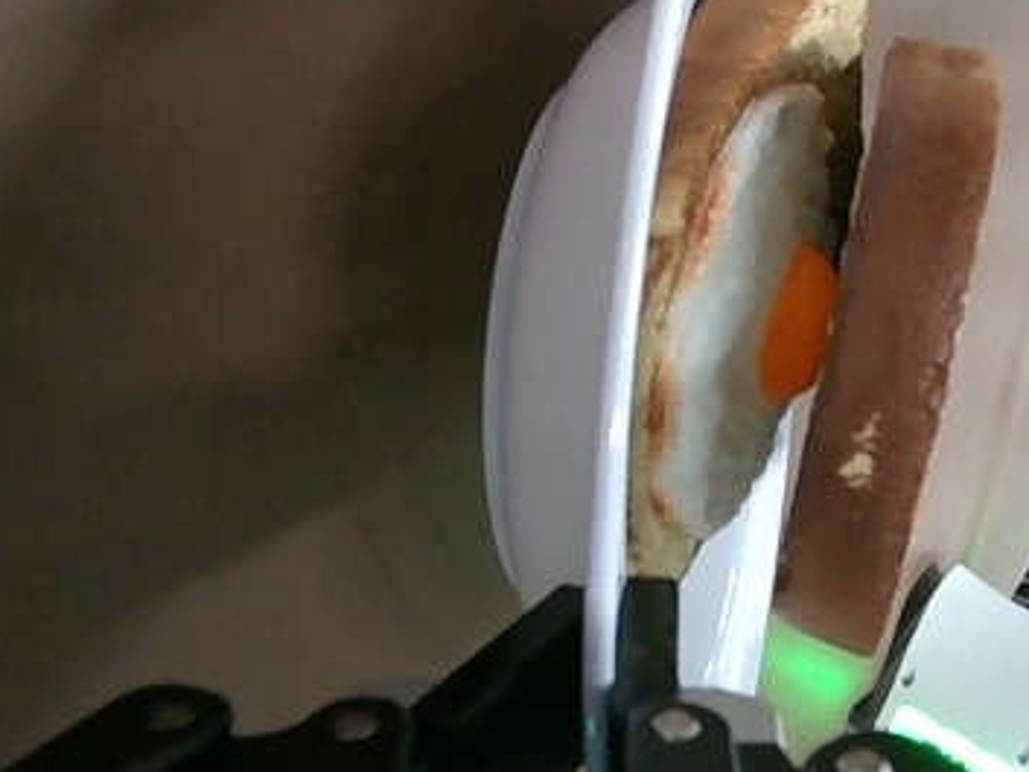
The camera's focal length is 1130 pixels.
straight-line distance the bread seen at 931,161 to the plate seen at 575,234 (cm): 5.0
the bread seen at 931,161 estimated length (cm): 8.9
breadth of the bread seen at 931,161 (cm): 1.6
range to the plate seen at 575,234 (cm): 15.6
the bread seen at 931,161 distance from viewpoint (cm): 15.5
